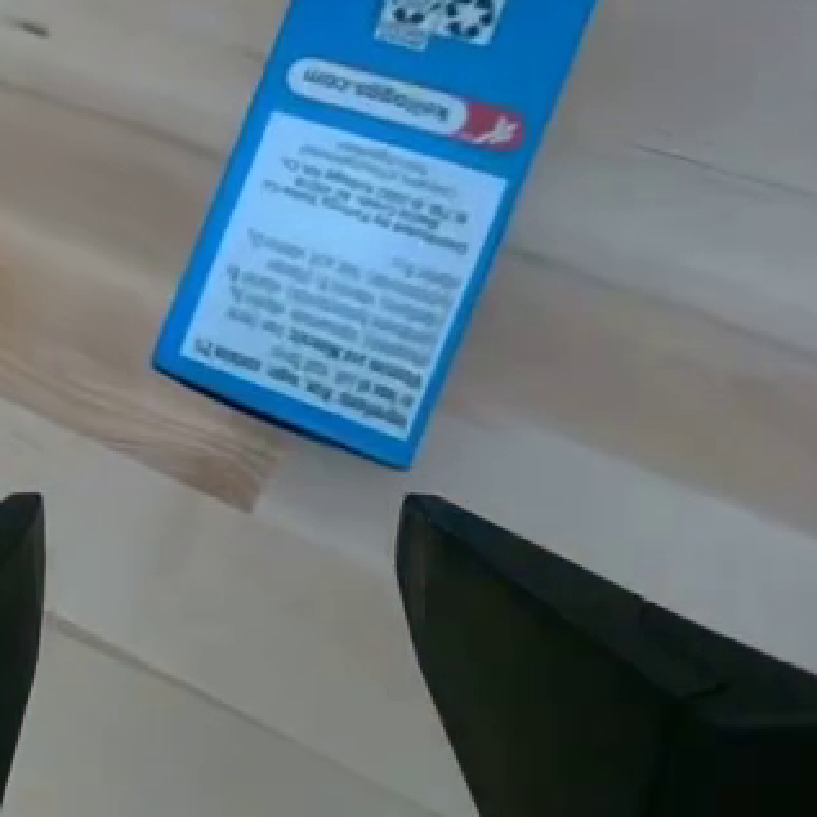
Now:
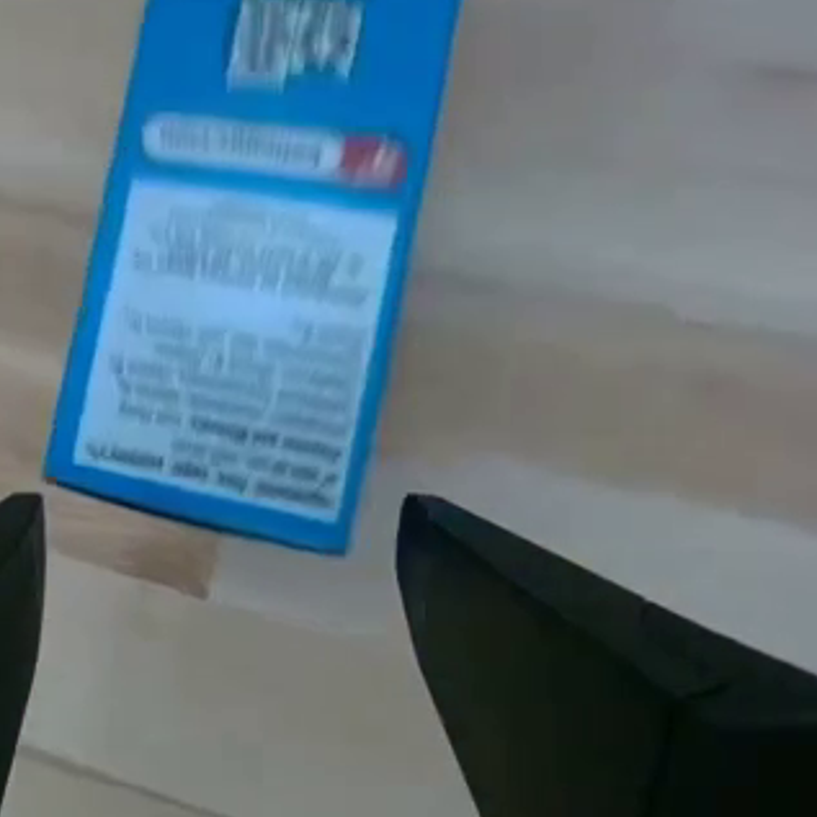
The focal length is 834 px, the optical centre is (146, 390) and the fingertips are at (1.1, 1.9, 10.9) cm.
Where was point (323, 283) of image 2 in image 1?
[431, 229]
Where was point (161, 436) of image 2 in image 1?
[262, 342]
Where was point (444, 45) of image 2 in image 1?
[579, 30]
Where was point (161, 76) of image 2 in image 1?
[313, 20]
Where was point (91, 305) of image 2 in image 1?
[217, 216]
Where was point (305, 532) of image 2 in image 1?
[377, 444]
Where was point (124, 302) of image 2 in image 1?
[248, 218]
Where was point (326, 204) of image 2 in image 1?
[444, 160]
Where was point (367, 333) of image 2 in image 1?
[462, 280]
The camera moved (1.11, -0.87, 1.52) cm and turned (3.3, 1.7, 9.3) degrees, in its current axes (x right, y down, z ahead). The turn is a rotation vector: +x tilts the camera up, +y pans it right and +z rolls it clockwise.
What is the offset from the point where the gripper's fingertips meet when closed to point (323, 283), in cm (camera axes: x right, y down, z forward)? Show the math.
Same point in image 1: (431, 229)
Lens distortion: small
Corrected for the turn = (431, 229) rotated by (-3.3, -1.7, -9.3) degrees = (376, 238)
Parallax in x = 376 − 323 = 53 px
Pixels from centre = 376 − 146 = 230 px
Depth = (focal length × move right − pixels from centre × move ahead) ÷ parallax = (834 × 1.11 − 230 × 1.52) ÷ 53 = (925.74 − 349.6) ÷ 53 = 576.14 ÷ 53 = 10.9 cm
Right of the camera = (x − centre x) × depth ÷ focal length = (323 − 146) × 10.9 ÷ 834 = 2.3 cm
Down from the camera = (y − centre y) × depth ÷ focal length = (283 − 390) × 10.9 ÷ 834 = -1.4 cm
From the fingertips = (right, down, depth) − fingertips = (2.3, -1.4, 10.9) − (1.1, 1.9, 10.9) = (1.2, -3.3, 0.0) cm
Between the fingers? no
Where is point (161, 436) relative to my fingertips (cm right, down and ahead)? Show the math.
Same point in image 1: (262, 342)
Lens distortion: small
Corrected for the turn = (262, 342) rotated by (-3.3, -1.7, -9.3) degrees = (231, 374)
Parallax in x = 231 − 161 = 70 px
Pixels from centre = 231 − 146 = 85 px
Depth = (focal length × move right − pixels from centre × move ahead) ÷ parallax = (834 × 1.11 − 85 × 1.52) ÷ 70 = (925.74 − 129.2) ÷ 70 = 796.54 ÷ 70 = 11.4 cm
Right of the camera = (x − centre x) × depth ÷ focal length = (161 − 146) × 11.4 ÷ 834 = 0.2 cm
Down from the camera = (y − centre y) × depth ÷ focal length = (436 − 390) × 11.4 ÷ 834 = 0.6 cm
From the fingertips = (right, down, depth) − fingertips = (0.2, 0.6, 11.4) − (1.1, 1.9, 10.9) = (-0.9, -1.3, 0.5) cm
Between the fingers? maybe
